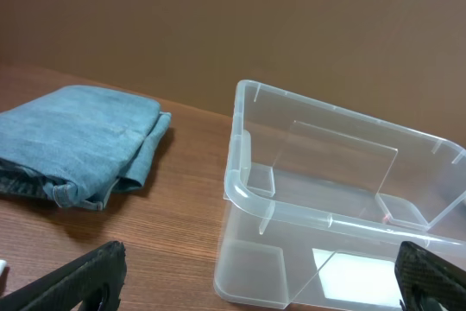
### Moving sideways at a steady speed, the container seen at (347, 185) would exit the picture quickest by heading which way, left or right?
right

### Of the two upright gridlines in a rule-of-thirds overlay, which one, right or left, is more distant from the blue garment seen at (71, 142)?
right

